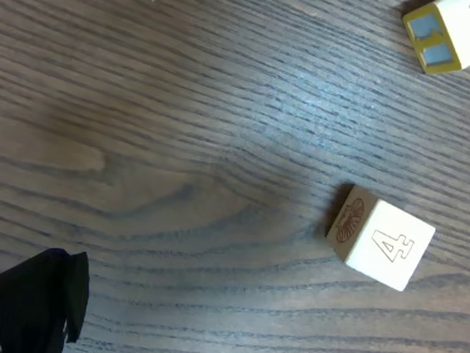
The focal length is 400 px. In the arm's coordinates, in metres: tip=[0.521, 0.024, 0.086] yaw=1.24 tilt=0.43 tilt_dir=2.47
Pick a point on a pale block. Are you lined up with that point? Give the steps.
Pale block: pixel (380, 237)
Spot straight below the gripper: (238, 196)
Gap right in the image ~ 0.056 m
Gap up in the image ~ -0.012 m
Image right, in the arm's axes = (cos(yaw), sin(yaw)) = (cos(1.24), sin(1.24)) = (0.325, 0.946)
Image up, in the arm's axes = (-sin(yaw), cos(yaw)) = (-0.946, 0.325)
Move = gap right * image right + gap up * image up = 0.056 * (0.325, 0.946) + (-0.012) * (-0.946, 0.325) = (0.030, 0.049) m
Goal = tip + move = (0.521, 0.024) + (0.030, 0.049) = (0.551, 0.073) m
Distance to move = sqrt(0.030**2 + 0.049**2) = 0.057 m
Lined up (within 0.02 m)? 0.057 >= 0.02, so no
